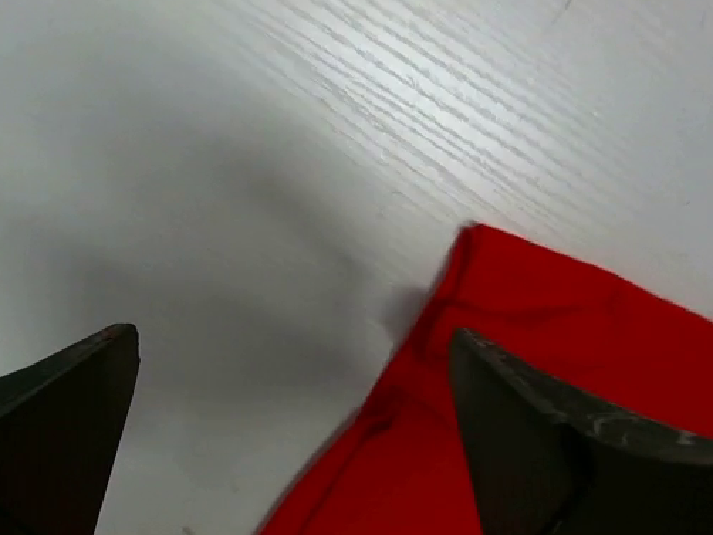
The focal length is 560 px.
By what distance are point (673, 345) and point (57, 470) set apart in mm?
212

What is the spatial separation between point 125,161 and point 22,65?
0.04 m

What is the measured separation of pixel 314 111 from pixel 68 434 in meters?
0.13

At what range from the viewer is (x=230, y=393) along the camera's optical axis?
0.697 ft

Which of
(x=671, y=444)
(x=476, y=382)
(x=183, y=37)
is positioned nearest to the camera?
(x=671, y=444)

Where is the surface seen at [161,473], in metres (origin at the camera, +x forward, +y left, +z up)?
(0.219, 0.079, -0.084)

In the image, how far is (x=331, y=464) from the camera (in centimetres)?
22.2

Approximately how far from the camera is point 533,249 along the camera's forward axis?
202 mm

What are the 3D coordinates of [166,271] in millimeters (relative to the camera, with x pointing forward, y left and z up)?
(198, 69, -2)

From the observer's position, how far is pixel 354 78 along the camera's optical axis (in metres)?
0.19

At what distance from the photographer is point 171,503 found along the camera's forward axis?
0.22 m

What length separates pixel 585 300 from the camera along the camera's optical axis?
0.21 metres

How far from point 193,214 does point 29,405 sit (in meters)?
0.11

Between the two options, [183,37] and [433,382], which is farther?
[433,382]

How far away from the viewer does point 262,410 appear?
0.21m

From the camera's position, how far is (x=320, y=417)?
21.8cm

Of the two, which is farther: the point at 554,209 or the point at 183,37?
the point at 554,209

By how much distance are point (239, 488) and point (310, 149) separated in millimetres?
139

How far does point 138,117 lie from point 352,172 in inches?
2.96

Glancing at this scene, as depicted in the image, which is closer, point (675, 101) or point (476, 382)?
point (476, 382)

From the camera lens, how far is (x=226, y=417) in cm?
21.5

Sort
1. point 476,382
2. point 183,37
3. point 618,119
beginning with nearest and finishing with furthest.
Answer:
point 476,382
point 183,37
point 618,119

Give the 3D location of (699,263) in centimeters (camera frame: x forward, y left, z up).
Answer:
(21.5, -12.6, 0.1)
